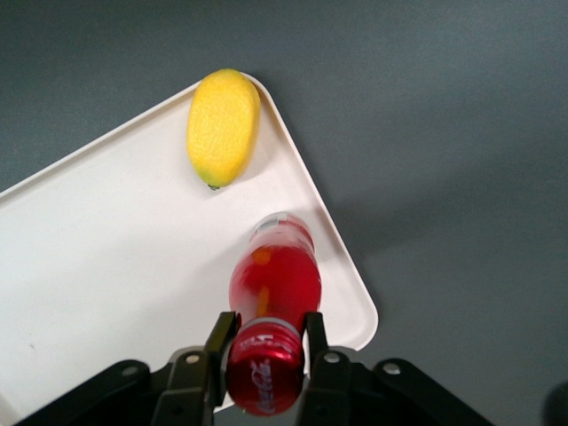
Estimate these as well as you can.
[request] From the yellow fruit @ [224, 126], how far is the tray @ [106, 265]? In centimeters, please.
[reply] approximately 17.8 centimeters
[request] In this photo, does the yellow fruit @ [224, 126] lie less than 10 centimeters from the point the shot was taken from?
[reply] no
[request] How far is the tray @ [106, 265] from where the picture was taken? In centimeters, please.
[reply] approximately 30.2 centimeters
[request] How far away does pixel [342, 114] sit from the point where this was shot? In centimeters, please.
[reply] approximately 27.4 centimeters
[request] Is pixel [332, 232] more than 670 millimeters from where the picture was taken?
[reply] no
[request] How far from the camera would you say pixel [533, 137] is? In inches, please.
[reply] approximately 10.9 inches
